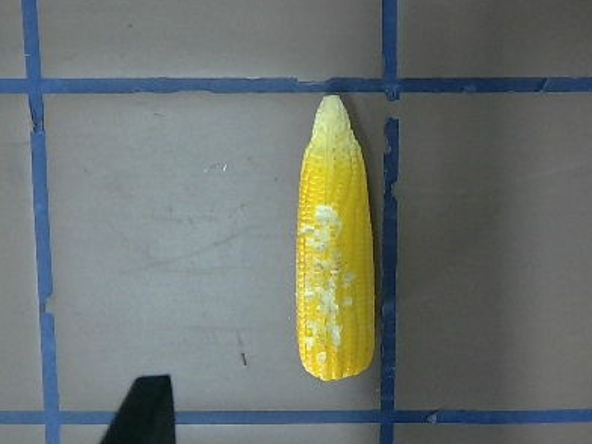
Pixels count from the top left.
What width must the gripper clear to close on the corn? Tell me briefly.
The corn: about 1.9 inches.
What's the range from the camera to the corn? Tell me briefly.
Around 17.5 inches.
Next: overall length of the corn. Tell me briefly.
Looks like 7.2 inches.
